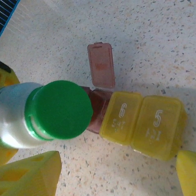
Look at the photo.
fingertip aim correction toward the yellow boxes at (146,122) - 1.9 cm to the right, then 1.0 cm up
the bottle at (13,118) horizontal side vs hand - Left
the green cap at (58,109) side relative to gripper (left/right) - Left
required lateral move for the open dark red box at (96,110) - Left
